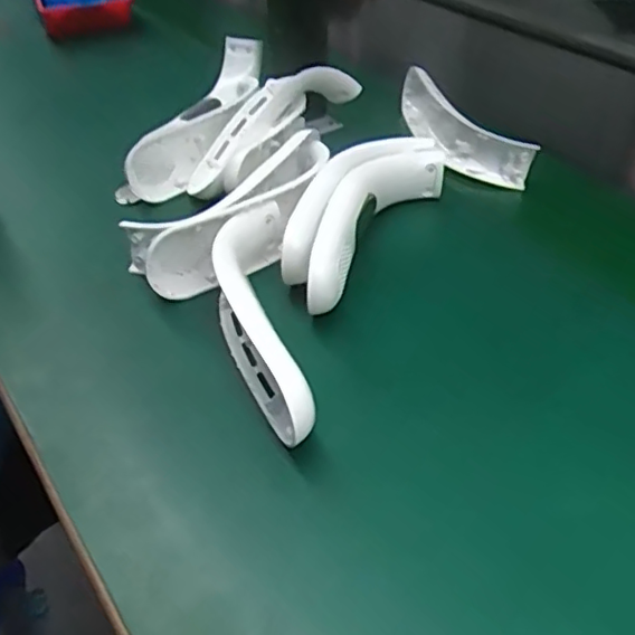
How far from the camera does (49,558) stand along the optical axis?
1.14 meters

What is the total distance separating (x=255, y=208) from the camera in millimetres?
482

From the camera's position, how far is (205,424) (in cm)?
38.1

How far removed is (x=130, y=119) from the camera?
3.306 ft

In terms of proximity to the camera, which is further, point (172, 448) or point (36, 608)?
point (36, 608)

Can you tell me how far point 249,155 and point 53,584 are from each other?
929 mm

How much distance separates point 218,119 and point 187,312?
222mm

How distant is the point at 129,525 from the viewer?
1.121 feet

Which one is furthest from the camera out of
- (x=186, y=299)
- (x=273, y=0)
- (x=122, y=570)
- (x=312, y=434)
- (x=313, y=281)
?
(x=273, y=0)

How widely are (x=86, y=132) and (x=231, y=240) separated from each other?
569 mm

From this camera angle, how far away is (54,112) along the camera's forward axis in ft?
2.83

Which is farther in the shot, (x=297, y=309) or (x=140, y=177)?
(x=140, y=177)

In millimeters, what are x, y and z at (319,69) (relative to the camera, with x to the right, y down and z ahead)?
(1, -220, 603)

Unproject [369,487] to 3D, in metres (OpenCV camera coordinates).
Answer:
(0.027, 0.088, 0.351)

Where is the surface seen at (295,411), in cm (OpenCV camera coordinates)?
(-1.1, 4.9, 35.5)

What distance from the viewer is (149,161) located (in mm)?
577

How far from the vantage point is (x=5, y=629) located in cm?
104.5

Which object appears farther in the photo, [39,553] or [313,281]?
[39,553]

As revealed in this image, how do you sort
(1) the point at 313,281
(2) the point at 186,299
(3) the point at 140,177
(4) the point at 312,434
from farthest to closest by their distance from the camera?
(3) the point at 140,177
(2) the point at 186,299
(1) the point at 313,281
(4) the point at 312,434

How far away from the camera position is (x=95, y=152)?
0.98m

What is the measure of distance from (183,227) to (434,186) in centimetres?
21.9

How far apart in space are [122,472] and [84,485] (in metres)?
0.02

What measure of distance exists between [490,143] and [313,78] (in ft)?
0.56
